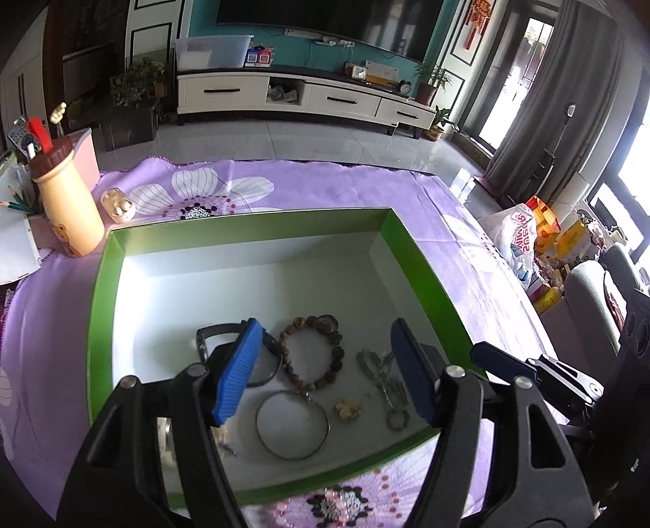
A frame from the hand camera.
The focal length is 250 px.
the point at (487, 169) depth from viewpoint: 188.3 cm
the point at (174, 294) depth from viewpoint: 21.0 cm
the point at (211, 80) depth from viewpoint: 113.6 cm
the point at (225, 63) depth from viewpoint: 111.0 cm
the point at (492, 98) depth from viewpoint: 186.2 cm
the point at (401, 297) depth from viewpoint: 25.1 cm
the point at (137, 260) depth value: 18.8 cm
